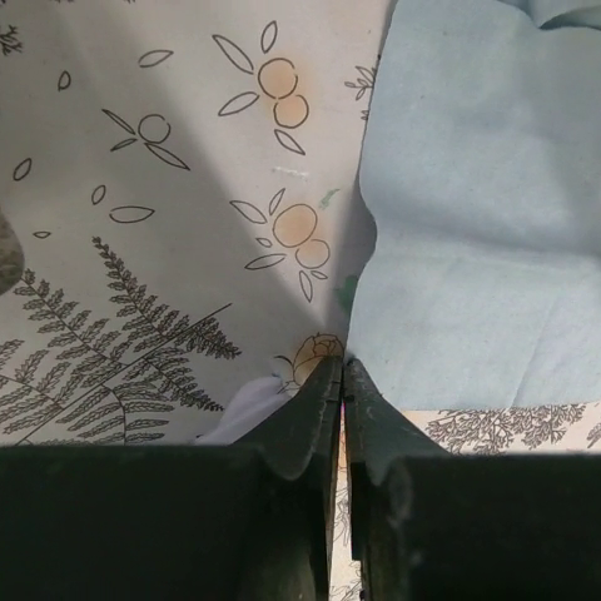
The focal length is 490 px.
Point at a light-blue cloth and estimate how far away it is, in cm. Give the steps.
Position in the image: (539, 162)
Endpoints: (467, 407), (577, 28)
Span in the image = √((577 - 467)² + (407 - 28)²) = 395 px
Physical span ≈ 12.7 cm
Depth = focal length × physical span / span in the image = 490 × 12.7 / 395 = 15.8 cm
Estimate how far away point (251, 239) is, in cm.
13.1
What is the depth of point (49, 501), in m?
0.03
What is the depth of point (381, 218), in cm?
14.0
